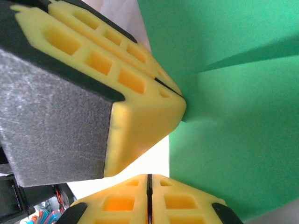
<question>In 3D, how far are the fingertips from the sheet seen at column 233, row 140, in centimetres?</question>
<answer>4.7 cm</answer>
